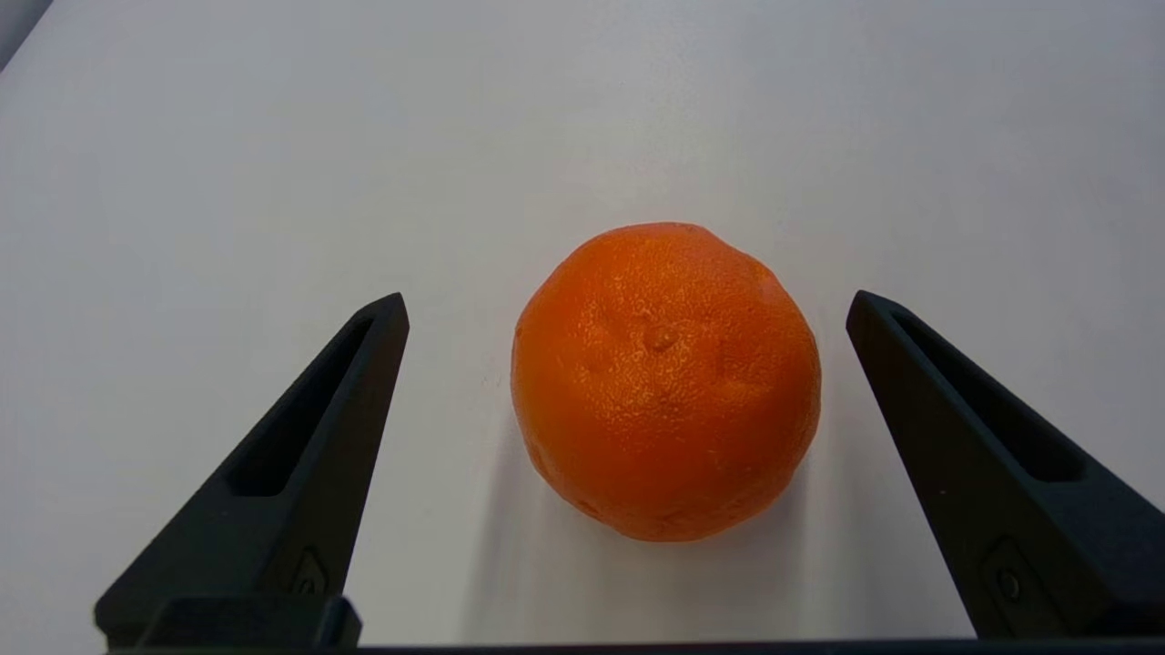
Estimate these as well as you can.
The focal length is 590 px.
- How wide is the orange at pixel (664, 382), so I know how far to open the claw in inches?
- 2.7 inches.
